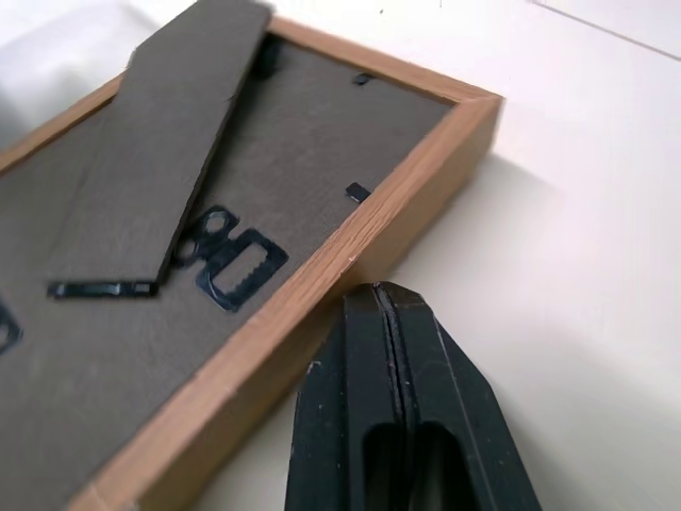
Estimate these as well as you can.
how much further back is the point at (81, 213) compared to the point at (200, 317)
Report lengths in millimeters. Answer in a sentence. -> From the viewpoint, the point at (81, 213) is farther than the point at (200, 317) by approximately 29 mm.
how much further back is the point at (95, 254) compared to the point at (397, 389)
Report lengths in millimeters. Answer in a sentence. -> From the viewpoint, the point at (95, 254) is farther than the point at (397, 389) by approximately 46 mm.
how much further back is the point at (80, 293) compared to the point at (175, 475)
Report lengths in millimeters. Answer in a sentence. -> From the viewpoint, the point at (80, 293) is farther than the point at (175, 475) by approximately 27 mm.
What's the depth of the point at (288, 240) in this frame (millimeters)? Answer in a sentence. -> In this image, the depth of the point at (288, 240) is roughly 101 mm.
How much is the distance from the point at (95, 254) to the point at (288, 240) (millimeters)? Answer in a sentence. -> The distance separating the point at (95, 254) and the point at (288, 240) is roughly 52 mm.
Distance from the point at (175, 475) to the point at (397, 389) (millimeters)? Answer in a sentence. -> Measured point to point, the point at (397, 389) and the point at (175, 475) are 46 mm apart.
